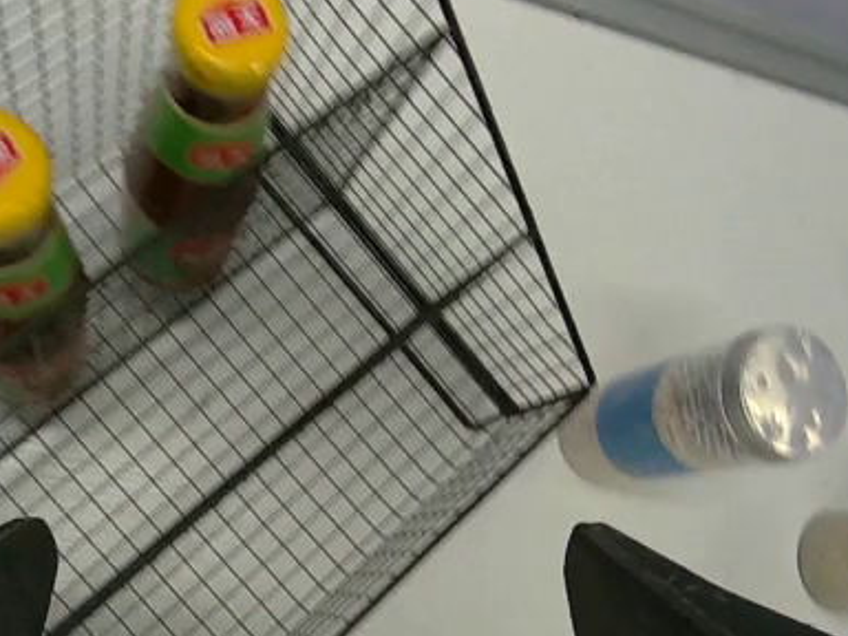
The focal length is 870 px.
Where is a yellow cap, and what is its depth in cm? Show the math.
Location: (230, 20)
Edge pixels: (175, 33), (285, 33)
Size in the image = 285 - 175 = 110 px
True size ~ 3.0 cm
Distance from the camera = focal length * true size / size in the image = 870 * 3.0 / 110 = 23.7 cm
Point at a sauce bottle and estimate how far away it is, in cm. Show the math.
Location: (202, 135)
Edge pixels: (145, 117), (264, 142)
Size in the image = sqrt((264 - 145)**2 + (142 - 117)**2) = 122 px
True size ~ 3.8 cm
Distance from the camera = focal length * true size / size in the image = 870 * 3.8 / 122 = 27.1 cm
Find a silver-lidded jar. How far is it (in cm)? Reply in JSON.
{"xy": [760, 396], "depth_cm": 35.7}
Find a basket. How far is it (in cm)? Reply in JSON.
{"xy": [270, 436], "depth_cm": 44.9}
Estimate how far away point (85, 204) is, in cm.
43.9
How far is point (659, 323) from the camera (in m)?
0.53
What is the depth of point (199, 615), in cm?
42.9
